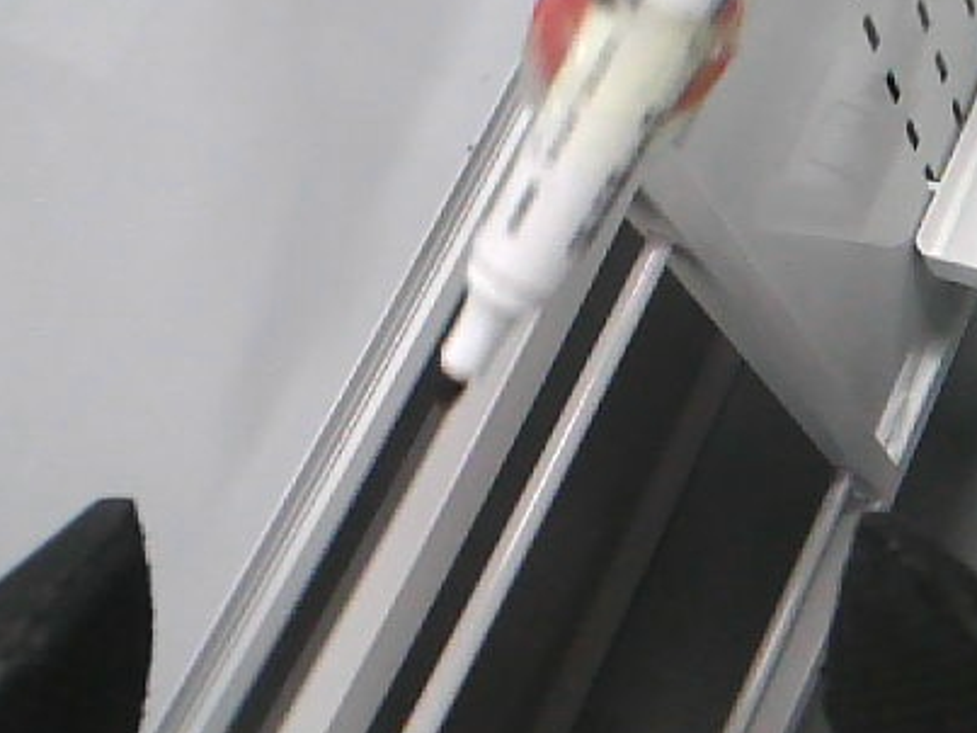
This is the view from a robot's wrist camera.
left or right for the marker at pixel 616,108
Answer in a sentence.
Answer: To grasp the marker at pixel 616,108, the jaws have to slide right.
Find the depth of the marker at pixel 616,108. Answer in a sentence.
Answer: From where the picture was taken, the marker at pixel 616,108 is about 146 mm away.
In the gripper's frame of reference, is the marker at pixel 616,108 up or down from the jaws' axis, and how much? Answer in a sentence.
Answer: From the hand camera's perspective, the marker at pixel 616,108 is offset from the gripper centerline by 37 mm up.
